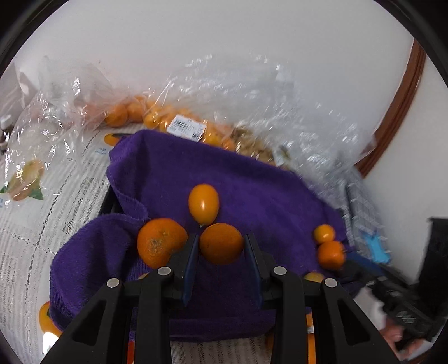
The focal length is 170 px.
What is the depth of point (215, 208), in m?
0.168
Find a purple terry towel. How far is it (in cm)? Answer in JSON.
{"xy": [252, 190], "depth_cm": 24.9}
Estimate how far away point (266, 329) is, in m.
0.103
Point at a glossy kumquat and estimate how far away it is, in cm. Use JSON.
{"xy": [203, 204], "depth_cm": 16.3}
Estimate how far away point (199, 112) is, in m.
0.282
